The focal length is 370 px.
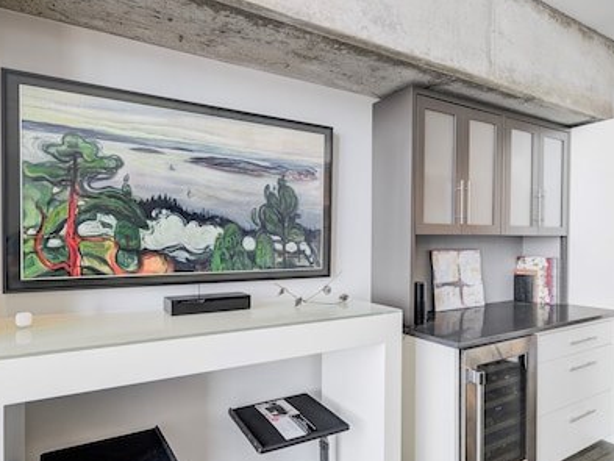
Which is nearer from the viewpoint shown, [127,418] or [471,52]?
[127,418]

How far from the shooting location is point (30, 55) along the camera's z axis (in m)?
1.37

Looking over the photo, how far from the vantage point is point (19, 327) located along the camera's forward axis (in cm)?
122

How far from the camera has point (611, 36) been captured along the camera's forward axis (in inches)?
120

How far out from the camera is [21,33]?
4.43ft

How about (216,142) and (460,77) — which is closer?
(216,142)

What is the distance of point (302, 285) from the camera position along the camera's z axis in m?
2.12

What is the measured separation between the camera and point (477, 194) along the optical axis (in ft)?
8.46

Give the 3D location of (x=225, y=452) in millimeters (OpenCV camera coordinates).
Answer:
(-433, 1127, 1831)

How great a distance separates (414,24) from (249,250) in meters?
1.34

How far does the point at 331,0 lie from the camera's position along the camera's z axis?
1574mm

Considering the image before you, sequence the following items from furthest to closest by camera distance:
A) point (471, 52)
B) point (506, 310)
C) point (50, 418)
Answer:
point (506, 310)
point (471, 52)
point (50, 418)

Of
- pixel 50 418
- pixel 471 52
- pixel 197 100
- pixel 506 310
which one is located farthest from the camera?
pixel 506 310

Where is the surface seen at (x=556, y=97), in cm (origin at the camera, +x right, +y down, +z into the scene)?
(153, -84, 262)

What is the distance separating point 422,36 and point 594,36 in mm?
1812

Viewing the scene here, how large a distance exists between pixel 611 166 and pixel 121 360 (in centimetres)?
341

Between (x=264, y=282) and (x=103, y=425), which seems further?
(x=264, y=282)

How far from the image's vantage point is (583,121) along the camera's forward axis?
3.06 metres

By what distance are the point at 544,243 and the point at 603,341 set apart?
81cm

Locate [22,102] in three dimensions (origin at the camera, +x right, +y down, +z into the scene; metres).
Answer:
(-1.13, -0.50, 1.32)

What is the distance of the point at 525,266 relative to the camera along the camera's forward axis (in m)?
3.27

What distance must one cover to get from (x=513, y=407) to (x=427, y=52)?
1981 millimetres

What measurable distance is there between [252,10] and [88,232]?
1098 mm
